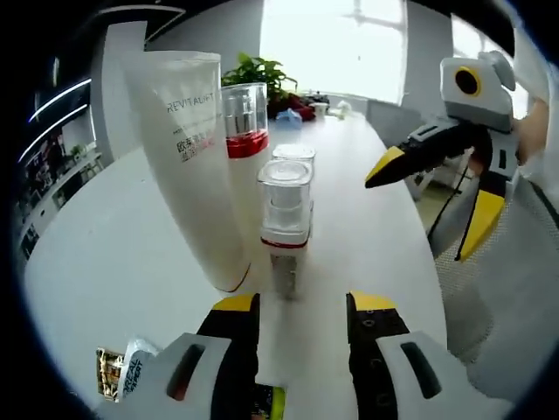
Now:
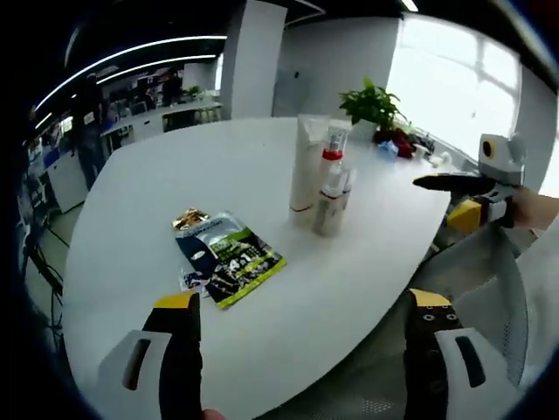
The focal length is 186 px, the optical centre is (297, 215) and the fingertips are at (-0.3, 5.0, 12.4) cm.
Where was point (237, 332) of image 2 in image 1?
out of view
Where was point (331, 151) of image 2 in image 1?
[243, 138]
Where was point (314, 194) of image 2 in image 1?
[249, 248]
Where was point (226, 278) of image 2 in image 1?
out of view
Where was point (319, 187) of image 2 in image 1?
[257, 232]
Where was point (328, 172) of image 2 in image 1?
[264, 186]
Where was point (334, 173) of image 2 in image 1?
[281, 184]
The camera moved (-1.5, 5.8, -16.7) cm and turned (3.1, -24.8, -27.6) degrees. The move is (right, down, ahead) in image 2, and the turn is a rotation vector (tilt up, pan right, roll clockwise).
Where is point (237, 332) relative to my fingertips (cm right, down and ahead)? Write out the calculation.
Same point in image 1: out of view, so can't triangulate
Depth ≈ 17.4 cm
Right of the camera ≈ -7.0 cm
Down from the camera ≈ 13.5 cm
From the fingertips = (right, down, depth) - fingertips = (-7.0, 13.5, 17.4) - (-0.3, 5.0, 12.4) = (-6.7, 8.5, 5.0) cm
Between the fingers? no
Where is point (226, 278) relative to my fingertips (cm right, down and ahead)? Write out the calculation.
Same point in image 1: out of view, so can't triangulate
Depth ≈ 22.6 cm
Right of the camera ≈ -9.6 cm
Down from the camera ≈ 8.4 cm
From the fingertips = (right, down, depth) - fingertips = (-9.6, 8.4, 22.6) - (-0.3, 5.0, 12.4) = (-9.3, 3.4, 10.2) cm
Between the fingers? no
